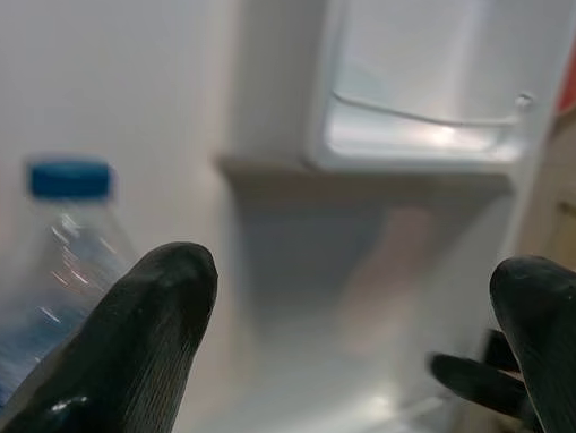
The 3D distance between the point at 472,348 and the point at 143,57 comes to 11.5 in.
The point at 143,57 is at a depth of 8.7 in.
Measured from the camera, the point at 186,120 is 9.5 in away.
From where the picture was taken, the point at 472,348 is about 13.1 in away.
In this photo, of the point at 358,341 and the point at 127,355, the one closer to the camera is the point at 127,355.
